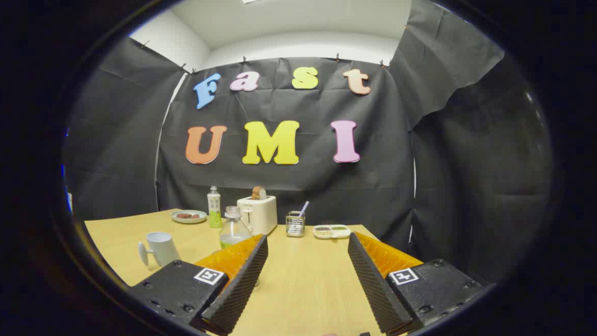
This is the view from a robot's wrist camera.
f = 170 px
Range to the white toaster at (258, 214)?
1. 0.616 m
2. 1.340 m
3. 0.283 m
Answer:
1
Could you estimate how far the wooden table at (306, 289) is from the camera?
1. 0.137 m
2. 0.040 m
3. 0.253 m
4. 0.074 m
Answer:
3
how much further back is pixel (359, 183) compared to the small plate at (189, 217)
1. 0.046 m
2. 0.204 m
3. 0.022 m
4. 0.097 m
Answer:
2
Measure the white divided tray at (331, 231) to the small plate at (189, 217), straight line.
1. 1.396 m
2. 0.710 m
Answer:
2
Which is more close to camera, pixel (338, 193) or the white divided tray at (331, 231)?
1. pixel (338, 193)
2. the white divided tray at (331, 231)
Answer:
2
